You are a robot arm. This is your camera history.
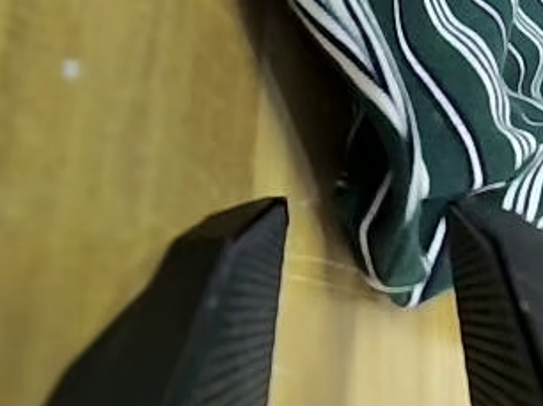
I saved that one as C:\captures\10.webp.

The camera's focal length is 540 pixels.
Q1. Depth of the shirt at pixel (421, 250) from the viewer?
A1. The camera is 14.5cm from the shirt at pixel (421, 250).

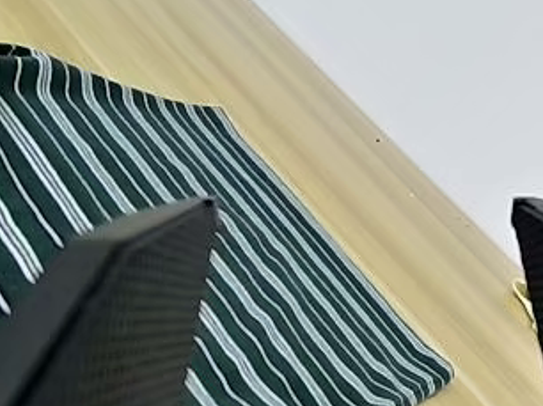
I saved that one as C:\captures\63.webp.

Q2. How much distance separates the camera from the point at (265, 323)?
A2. Estimated at 31.2cm.

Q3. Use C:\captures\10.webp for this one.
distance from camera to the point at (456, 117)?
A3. Looks like 15.3cm.

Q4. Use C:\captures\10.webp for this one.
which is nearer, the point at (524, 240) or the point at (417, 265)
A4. the point at (524, 240)

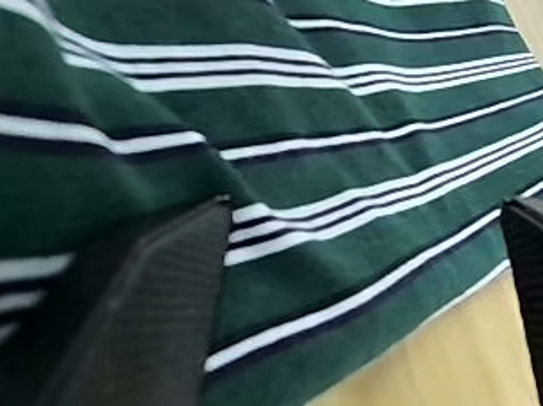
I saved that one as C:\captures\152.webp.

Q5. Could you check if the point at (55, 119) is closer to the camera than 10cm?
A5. Yep

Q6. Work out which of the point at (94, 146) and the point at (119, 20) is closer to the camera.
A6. The point at (94, 146) sits closer.

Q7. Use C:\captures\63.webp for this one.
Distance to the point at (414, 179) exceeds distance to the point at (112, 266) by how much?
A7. Around 64.5cm deeper.

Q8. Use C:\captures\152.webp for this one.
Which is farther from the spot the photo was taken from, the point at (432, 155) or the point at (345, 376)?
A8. That would be the point at (432, 155).

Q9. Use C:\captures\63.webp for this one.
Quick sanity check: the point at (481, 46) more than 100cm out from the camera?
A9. Nope

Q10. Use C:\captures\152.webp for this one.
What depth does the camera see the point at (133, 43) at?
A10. The point at (133, 43) sits about 11.7cm away.

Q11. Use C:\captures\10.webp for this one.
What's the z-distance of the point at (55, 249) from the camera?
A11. I'd say 8.6cm.

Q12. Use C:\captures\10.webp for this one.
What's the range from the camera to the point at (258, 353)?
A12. Roughly 8.7cm.

